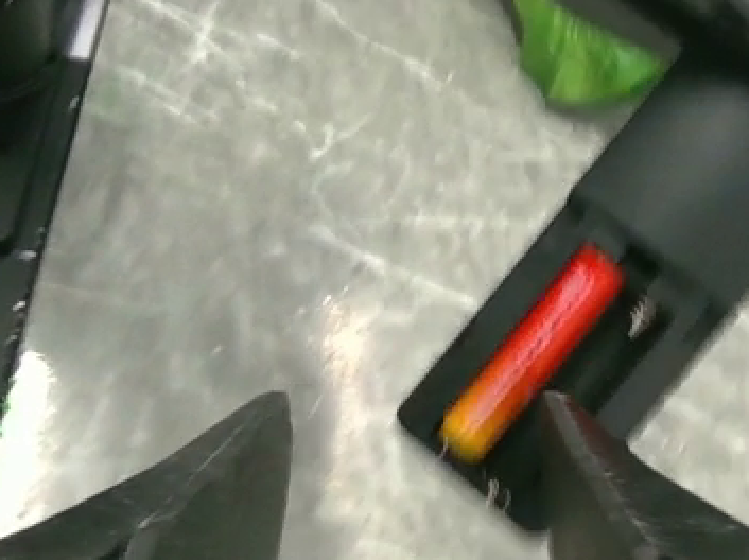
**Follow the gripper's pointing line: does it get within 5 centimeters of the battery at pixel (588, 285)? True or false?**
true

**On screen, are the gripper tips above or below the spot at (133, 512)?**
In the picture, the gripper tips are above the spot at (133, 512).

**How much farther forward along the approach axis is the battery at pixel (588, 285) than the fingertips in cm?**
Something like 2 centimeters.

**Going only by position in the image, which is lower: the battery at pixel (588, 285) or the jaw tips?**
The jaw tips are lower in the image.

